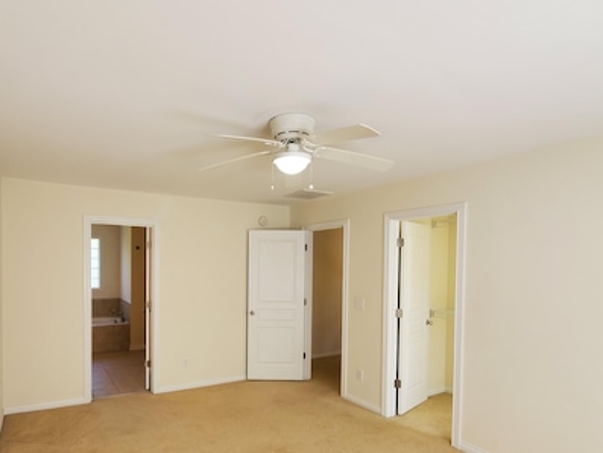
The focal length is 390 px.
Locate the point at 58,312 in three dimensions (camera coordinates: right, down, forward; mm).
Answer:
(-2540, 888, 3630)

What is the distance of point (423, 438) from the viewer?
346 centimetres

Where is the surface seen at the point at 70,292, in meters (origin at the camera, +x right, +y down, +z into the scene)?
(-2.44, 0.69, 3.71)

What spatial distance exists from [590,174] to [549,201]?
265mm

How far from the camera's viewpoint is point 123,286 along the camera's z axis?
289 inches

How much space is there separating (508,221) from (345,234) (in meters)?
1.68

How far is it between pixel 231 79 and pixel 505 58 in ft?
3.70

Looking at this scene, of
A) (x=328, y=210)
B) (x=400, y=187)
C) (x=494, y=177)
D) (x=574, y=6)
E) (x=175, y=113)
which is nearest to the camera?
(x=574, y=6)

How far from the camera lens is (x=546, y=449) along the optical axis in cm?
287

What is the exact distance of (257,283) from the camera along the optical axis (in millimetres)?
4959

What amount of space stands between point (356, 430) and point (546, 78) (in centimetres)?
300

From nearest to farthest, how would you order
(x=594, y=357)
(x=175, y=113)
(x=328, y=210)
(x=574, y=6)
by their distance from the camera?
1. (x=574, y=6)
2. (x=175, y=113)
3. (x=594, y=357)
4. (x=328, y=210)

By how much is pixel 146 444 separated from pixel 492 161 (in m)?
3.60

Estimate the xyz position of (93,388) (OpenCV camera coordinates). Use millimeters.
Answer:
(-2528, 1955, 4186)

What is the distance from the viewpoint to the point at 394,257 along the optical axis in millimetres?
4053

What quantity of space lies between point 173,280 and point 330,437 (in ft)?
7.90

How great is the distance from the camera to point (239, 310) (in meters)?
4.92

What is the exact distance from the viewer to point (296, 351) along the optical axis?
16.3 ft

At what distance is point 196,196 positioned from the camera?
457 cm

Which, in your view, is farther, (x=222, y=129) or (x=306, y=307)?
(x=306, y=307)

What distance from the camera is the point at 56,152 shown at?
2747 millimetres

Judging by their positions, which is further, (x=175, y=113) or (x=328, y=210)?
(x=328, y=210)

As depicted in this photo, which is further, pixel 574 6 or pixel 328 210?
pixel 328 210
